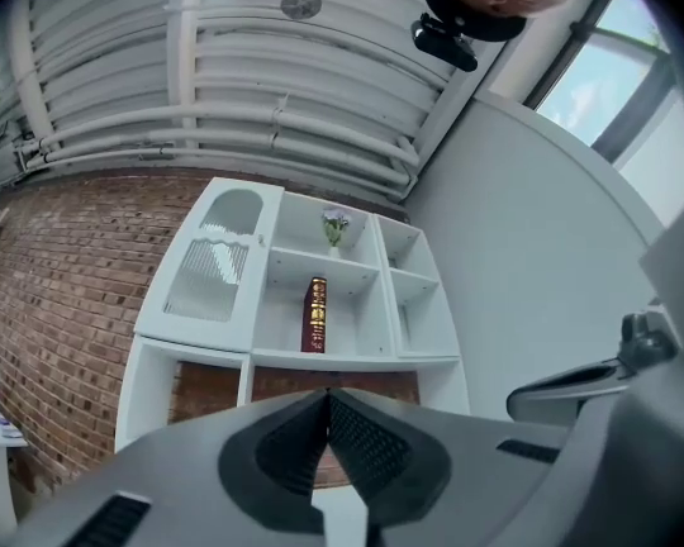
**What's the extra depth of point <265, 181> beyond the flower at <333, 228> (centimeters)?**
50.3

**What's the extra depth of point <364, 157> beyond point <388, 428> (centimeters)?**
126.4

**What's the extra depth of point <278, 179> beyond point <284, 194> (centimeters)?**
58.6

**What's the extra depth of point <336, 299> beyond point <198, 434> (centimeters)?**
78.0

